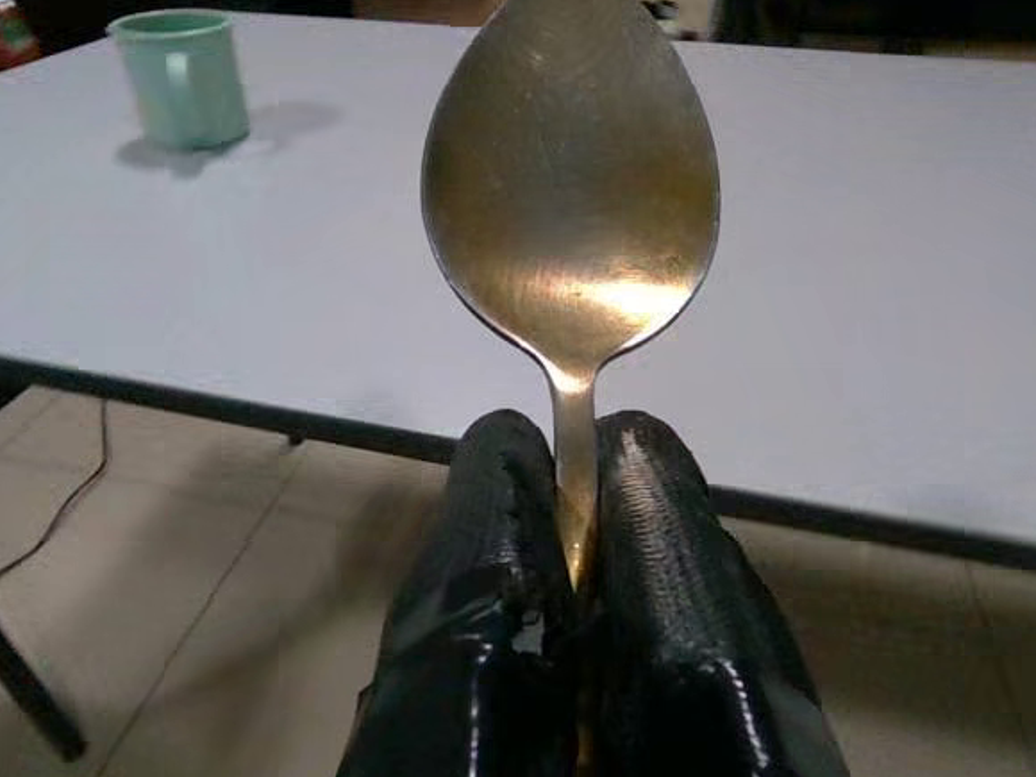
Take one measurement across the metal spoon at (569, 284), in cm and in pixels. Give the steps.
True size ≈ 3.9 cm
Endpoints: (485, 320), (717, 222)
Apparent size = sqrt((717 - 485)^2 + (320 - 222)^2) = 252 px
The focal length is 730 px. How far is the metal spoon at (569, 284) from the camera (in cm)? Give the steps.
Distance = focal length * true size / apparent size = 730 * 3.9 / 252 = 11.3 cm
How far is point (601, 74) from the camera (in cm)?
11.4
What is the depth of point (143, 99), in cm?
48.6
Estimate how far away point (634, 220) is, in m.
0.113
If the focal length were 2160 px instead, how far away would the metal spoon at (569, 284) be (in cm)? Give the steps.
Distance = focal length * true size / apparent size = 2160 * 3.9 / 252 = 33.4 cm
